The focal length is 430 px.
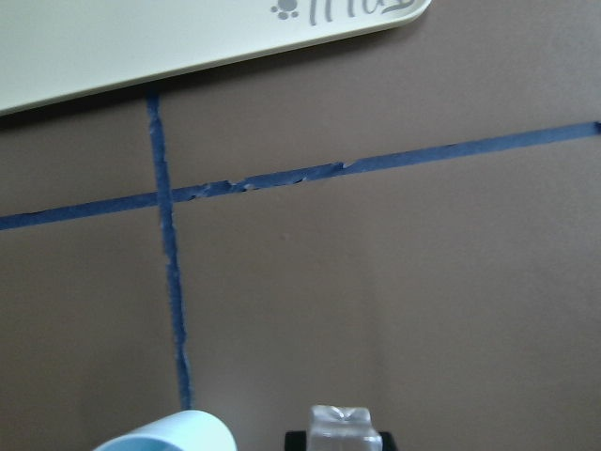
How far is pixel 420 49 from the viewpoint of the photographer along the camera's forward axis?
31.1 cm

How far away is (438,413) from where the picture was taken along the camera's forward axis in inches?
10.90

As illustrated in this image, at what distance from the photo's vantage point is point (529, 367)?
10.93 inches

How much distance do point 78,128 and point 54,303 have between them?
0.127 meters

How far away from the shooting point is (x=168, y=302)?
0.974ft

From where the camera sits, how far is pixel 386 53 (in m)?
0.312

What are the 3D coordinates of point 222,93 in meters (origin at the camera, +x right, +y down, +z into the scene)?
(-0.058, -0.095, 0.315)

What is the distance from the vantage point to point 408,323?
28.6cm

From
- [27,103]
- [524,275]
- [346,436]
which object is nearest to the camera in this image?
[346,436]

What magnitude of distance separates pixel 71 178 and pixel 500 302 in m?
0.309

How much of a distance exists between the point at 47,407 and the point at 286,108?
26.3 centimetres

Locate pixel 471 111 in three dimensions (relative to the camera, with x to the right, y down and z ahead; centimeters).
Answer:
(11.9, -7.9, 30.3)

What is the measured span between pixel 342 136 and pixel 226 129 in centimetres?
8.3

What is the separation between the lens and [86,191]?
0.311 m

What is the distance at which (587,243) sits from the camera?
286 mm

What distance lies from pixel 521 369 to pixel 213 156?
250 millimetres

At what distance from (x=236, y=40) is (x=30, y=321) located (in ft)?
0.809

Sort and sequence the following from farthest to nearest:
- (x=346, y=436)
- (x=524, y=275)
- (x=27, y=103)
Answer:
1. (x=27, y=103)
2. (x=524, y=275)
3. (x=346, y=436)

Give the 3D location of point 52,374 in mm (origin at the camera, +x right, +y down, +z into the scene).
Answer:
(-170, 103, 295)

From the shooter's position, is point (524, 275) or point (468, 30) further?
point (468, 30)

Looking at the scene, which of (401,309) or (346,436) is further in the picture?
(401,309)

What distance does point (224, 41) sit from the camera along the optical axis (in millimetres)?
318

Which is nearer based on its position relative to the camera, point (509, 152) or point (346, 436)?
point (346, 436)
